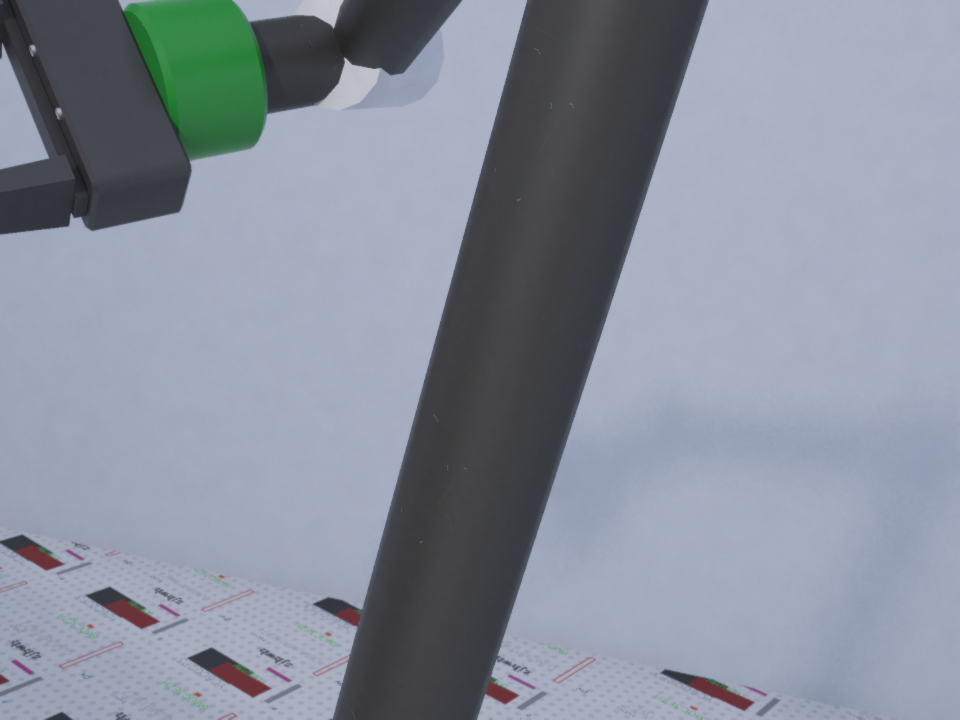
Q: Depth check: which is nearer the camera, pixel 461,577 or pixel 825,428?
A: pixel 461,577
Q: Give the depth of pixel 673,517 relative to the camera. Answer in m. Roughly is fine. Leave out the unit.
A: 2.4
Q: Of the two, pixel 529,434 and pixel 642,249, which one is farther back?
A: pixel 642,249
Q: Could you check which is nearer to the camera, pixel 282,9 or pixel 15,384?
A: pixel 282,9
Q: What is the Euclidean distance between pixel 673,517 and pixel 529,434, in m? Roughly is fine. Leave out the unit.
A: 2.1
